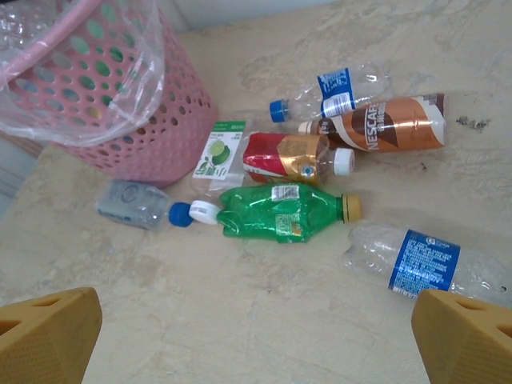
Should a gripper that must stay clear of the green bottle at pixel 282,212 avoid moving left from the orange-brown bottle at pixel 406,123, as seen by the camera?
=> yes
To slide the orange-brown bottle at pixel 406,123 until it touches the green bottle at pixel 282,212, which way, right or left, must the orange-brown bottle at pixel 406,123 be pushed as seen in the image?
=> left
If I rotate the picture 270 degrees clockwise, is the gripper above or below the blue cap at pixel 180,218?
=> above
